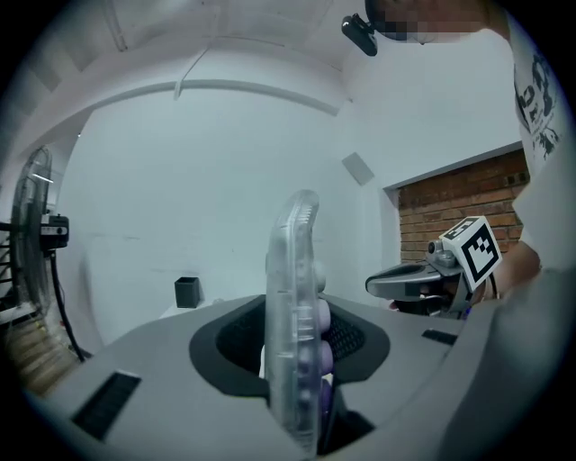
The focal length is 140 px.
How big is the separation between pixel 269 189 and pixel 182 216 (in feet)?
1.62

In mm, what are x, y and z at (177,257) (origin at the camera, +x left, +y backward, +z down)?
(560, -574, 141)

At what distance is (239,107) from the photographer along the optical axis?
2.410 ft

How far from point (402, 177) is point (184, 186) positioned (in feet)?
4.24

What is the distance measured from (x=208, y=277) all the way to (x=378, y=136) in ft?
4.85

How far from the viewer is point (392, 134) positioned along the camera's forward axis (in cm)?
70.7

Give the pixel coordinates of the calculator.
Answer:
(293,296)

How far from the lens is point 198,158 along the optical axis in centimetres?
63.9

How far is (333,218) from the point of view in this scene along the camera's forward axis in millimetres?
878

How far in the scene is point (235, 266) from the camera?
0.66m

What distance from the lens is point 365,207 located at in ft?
3.06

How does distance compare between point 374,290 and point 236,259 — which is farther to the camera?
point 236,259

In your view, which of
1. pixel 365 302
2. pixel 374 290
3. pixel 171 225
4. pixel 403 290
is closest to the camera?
pixel 403 290

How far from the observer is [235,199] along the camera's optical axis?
2.263 ft

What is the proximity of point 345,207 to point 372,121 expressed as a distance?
2.629ft

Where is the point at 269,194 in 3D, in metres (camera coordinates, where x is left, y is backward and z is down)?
(0.104, -0.752, -0.196)

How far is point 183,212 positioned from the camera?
0.60 meters

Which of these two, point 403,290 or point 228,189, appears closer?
point 403,290
